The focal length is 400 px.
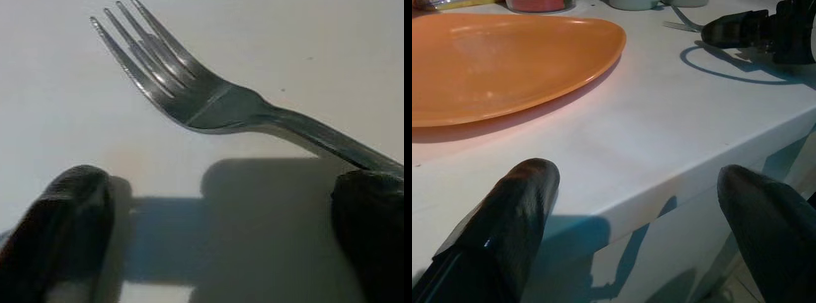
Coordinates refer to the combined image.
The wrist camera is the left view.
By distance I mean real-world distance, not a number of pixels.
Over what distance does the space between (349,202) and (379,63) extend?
2.82 inches

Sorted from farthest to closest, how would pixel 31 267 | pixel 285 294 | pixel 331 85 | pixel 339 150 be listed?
1. pixel 331 85
2. pixel 339 150
3. pixel 285 294
4. pixel 31 267

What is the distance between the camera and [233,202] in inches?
4.27

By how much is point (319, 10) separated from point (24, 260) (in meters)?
0.154

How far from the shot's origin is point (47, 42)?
170 mm

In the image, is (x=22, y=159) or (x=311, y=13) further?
(x=311, y=13)

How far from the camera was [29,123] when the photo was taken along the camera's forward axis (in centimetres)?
13.6

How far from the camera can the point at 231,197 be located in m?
0.110

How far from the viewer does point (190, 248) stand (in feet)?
0.330

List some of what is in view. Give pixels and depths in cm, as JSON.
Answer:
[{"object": "metal fork", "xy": [211, 100], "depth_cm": 13.3}]

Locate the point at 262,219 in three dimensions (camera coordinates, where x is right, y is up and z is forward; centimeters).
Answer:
(1.5, -1.8, 10.4)

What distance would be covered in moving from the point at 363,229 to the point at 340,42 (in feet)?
0.294

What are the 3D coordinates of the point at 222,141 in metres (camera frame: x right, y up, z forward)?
(0.006, 0.003, 0.123)

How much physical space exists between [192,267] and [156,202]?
22 millimetres

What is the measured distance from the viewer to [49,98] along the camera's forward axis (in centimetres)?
14.4

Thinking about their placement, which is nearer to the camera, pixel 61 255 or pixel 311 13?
pixel 61 255

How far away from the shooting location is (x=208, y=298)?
0.092 m

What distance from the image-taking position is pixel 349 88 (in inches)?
5.29
